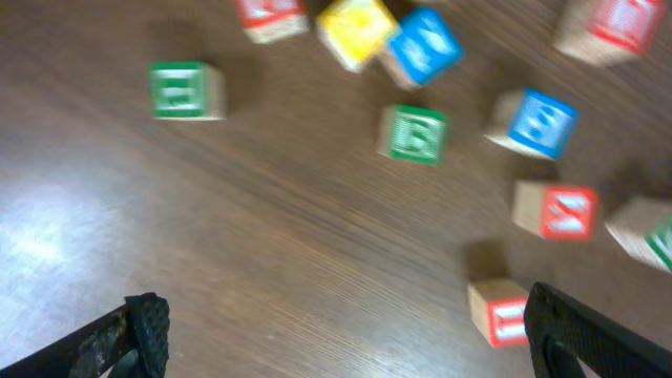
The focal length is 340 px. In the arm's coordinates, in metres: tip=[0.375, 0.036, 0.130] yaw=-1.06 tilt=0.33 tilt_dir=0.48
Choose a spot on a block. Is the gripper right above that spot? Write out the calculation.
Block: at (607, 26)
Where the gripper would land: (332, 213)
Error right in the picture ≈ 0.151 m
Error up in the picture ≈ 0.115 m
Picture right, in the arm's axes = (cos(yaw), sin(yaw)) = (cos(-1.06), sin(-1.06)) = (0.489, -0.872)
Picture up, in the arm's axes = (-sin(yaw), cos(yaw)) = (0.872, 0.489)
Move = error right · picture right + error up · picture up = 0.151 · (0.489, -0.872) + 0.115 · (0.872, 0.489) = (0.174, -0.075) m
Target = tip + move = (0.375, 0.036) + (0.174, -0.075) = (0.549, -0.039) m
Length of the move = √(0.174² + (-0.075)²) = 0.189 m
Lined up (within 0.02 m)? 0.189 ≥ 0.02, so no
